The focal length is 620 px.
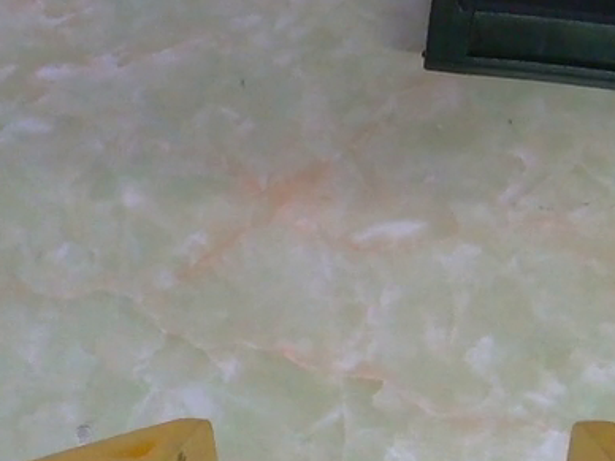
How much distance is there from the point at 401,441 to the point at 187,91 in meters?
0.171

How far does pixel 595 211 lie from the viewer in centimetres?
24.8

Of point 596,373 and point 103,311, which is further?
point 103,311

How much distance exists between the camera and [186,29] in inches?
10.88

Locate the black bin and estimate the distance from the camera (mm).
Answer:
(590, 46), 219 mm

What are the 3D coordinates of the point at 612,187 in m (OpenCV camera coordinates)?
(0.128, -0.018, 0.249)

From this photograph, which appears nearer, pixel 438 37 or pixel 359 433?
pixel 438 37

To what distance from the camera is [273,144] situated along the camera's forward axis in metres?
0.266

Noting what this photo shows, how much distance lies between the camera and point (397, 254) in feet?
0.837

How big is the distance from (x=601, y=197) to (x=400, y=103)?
3.70 inches

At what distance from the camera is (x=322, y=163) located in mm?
263

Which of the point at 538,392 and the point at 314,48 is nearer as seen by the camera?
the point at 538,392

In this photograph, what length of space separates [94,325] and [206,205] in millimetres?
66

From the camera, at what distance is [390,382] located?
0.249 metres

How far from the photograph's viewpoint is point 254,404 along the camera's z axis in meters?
0.254

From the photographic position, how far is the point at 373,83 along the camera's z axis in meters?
0.265

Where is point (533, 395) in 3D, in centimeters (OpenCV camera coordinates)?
(9.1, 6.6, 24.2)

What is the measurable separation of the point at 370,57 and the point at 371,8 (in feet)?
0.074
